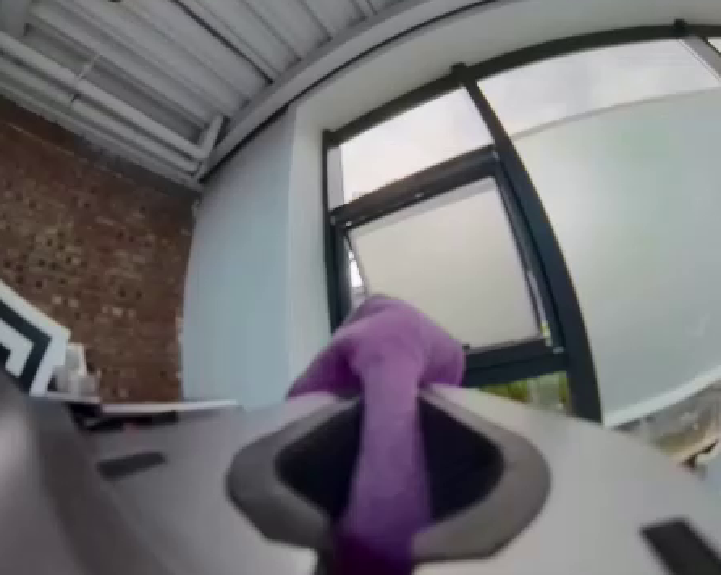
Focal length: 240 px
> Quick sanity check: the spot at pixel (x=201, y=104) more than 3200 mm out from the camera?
No.
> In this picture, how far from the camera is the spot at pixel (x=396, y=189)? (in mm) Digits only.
1044
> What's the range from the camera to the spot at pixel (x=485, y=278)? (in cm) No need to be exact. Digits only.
103
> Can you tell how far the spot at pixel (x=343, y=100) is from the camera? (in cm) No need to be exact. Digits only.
122
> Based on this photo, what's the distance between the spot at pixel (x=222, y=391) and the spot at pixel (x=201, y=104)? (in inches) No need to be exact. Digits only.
75
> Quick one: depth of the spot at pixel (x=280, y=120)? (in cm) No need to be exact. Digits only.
130
